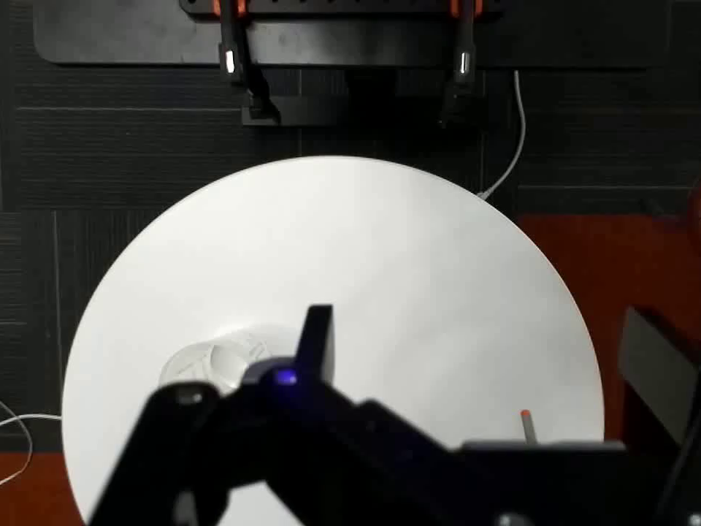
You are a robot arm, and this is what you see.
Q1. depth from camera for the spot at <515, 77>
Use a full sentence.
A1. In this image, the depth of the spot at <515, 77> is roughly 130 cm.

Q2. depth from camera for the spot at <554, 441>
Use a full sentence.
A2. In this image, the depth of the spot at <554, 441> is roughly 59 cm.

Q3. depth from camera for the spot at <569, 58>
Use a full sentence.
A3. In this image, the depth of the spot at <569, 58> is roughly 78 cm.

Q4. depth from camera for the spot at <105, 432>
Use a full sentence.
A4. In this image, the depth of the spot at <105, 432> is roughly 62 cm.

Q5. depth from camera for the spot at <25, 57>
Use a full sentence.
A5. In this image, the depth of the spot at <25, 57> is roughly 137 cm.

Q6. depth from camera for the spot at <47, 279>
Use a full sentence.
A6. In this image, the depth of the spot at <47, 279> is roughly 141 cm.

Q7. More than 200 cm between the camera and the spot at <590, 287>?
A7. No.

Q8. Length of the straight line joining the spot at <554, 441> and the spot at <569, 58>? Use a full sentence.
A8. Measured point to point, the spot at <554, 441> and the spot at <569, 58> are 55 cm apart.

